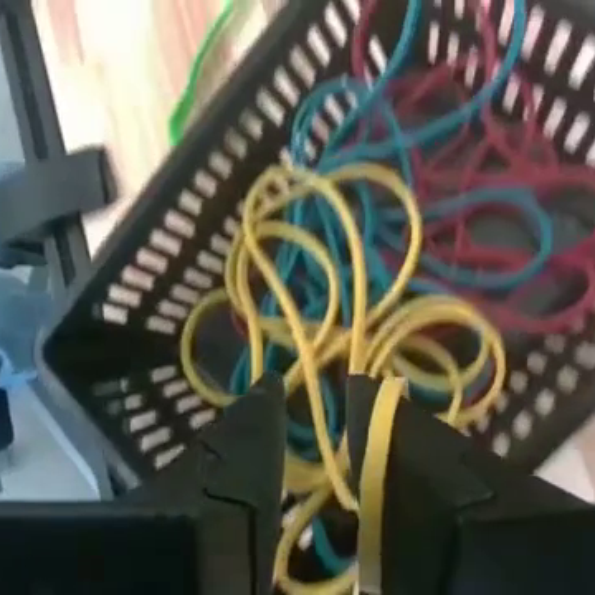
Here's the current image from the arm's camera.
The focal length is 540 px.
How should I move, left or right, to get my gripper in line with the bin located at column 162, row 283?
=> left
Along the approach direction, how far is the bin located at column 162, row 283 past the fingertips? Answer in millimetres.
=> 64 millimetres
